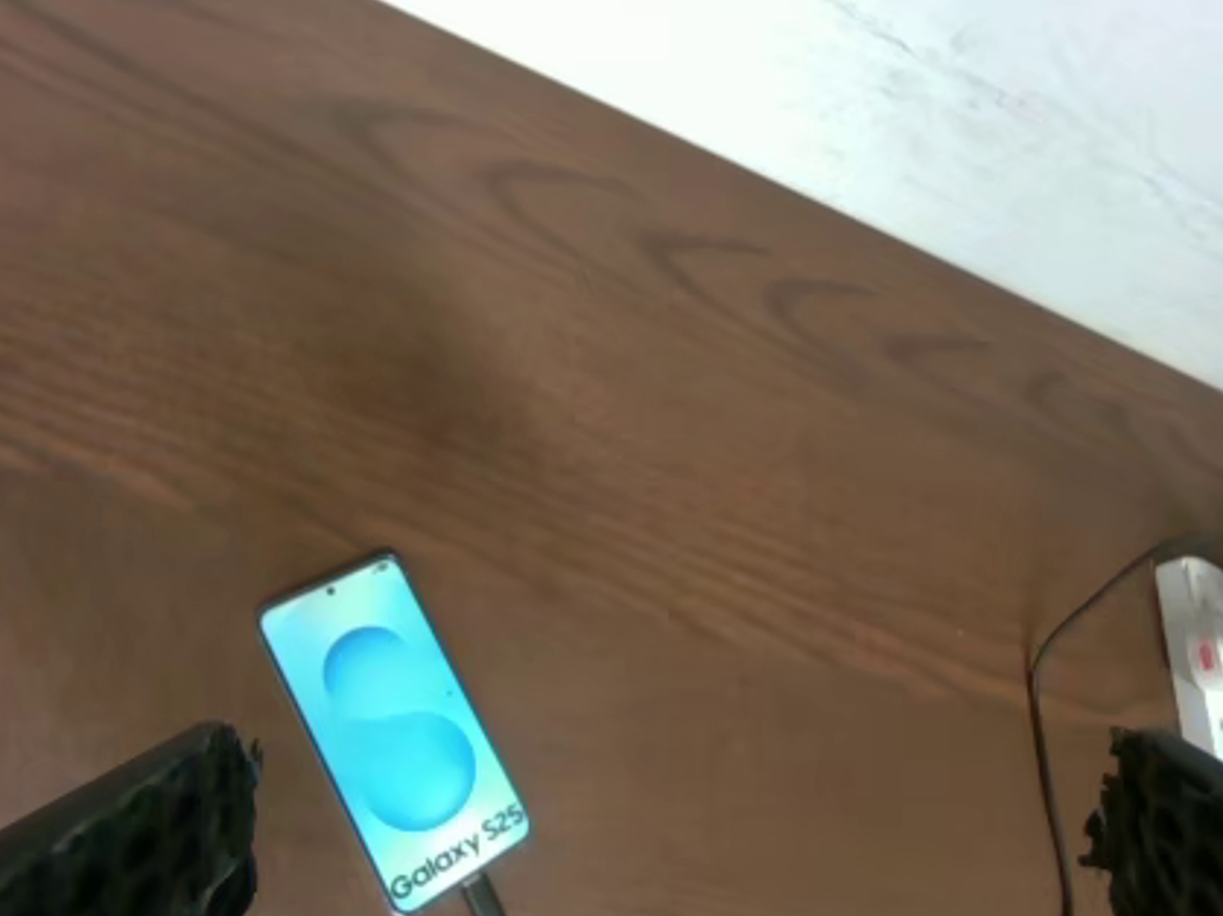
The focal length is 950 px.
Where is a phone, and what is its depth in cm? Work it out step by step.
Pixel: (372, 684)
Endpoints: (320, 584), (467, 876)
Apparent size = sqrt((467 - 320)^2 + (876 - 584)^2) = 327 px
Physical size: about 14.5 cm
Distance = focal length * physical size / apparent size = 950 * 14.5 / 327 = 42.1 cm
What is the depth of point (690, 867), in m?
0.47
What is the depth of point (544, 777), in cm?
45.2
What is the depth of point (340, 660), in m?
0.42
